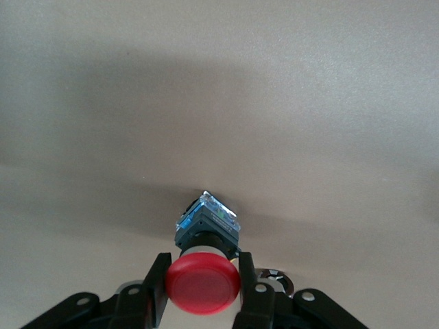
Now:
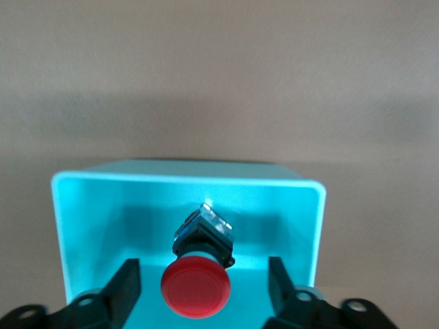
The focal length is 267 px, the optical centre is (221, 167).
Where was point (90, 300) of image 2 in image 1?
on the gripper
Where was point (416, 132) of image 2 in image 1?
out of view
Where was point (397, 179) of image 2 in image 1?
[32, 21]
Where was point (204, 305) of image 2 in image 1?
moved
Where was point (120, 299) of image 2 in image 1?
on the gripper
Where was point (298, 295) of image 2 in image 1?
on the gripper
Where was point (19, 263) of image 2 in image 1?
out of view
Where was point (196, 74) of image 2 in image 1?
out of view
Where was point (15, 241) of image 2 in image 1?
out of view
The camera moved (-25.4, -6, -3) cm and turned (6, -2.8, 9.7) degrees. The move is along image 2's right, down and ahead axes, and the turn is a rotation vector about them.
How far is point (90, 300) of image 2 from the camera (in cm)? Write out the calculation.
Match in image 1: it moves with the camera, so can't triangulate
Estimated depth ≈ 10.9 cm
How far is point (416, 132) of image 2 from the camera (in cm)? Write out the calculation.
Match in image 1: out of view, so can't triangulate
Estimated depth ≈ 19.5 cm
